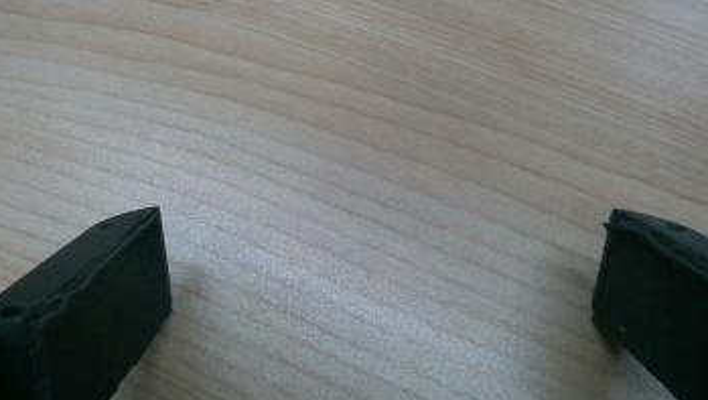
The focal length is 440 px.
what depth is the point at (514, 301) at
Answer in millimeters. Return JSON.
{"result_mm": 101}

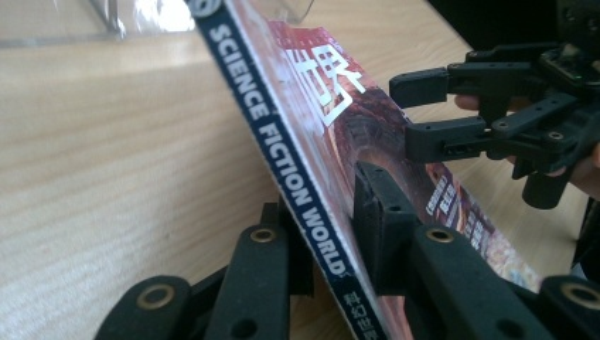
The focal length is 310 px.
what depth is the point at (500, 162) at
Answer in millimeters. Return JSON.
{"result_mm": 323}

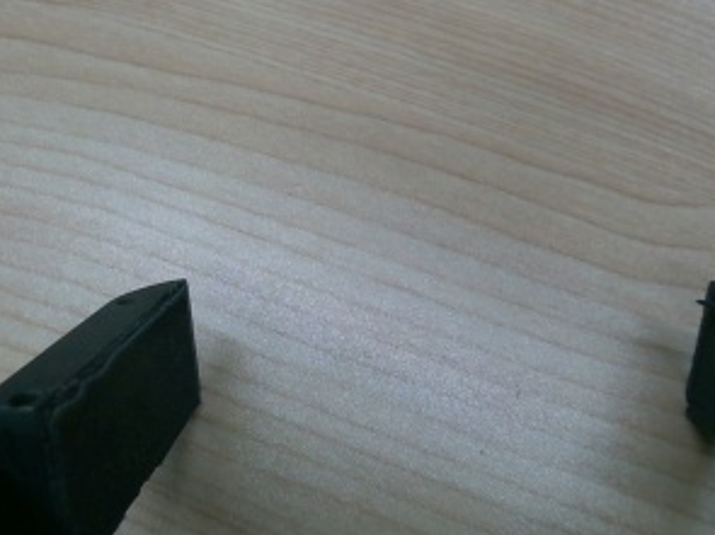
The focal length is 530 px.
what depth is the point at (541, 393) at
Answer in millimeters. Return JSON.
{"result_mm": 99}

